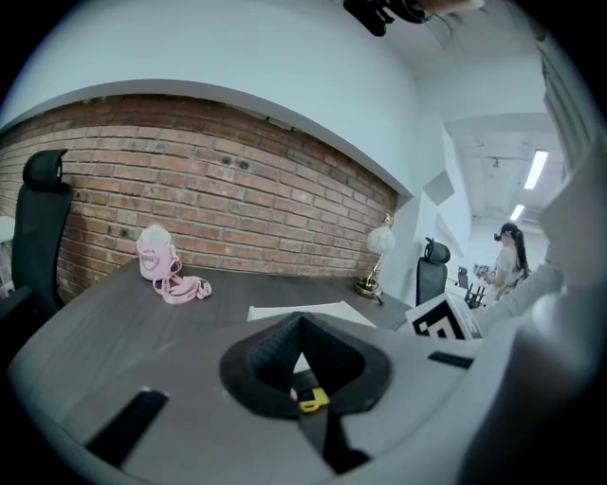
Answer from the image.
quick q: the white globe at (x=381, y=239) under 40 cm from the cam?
no

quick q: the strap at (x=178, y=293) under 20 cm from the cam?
no

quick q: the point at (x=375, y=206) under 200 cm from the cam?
yes

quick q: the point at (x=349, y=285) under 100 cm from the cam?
yes

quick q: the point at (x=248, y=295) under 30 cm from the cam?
no

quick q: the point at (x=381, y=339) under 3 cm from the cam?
no

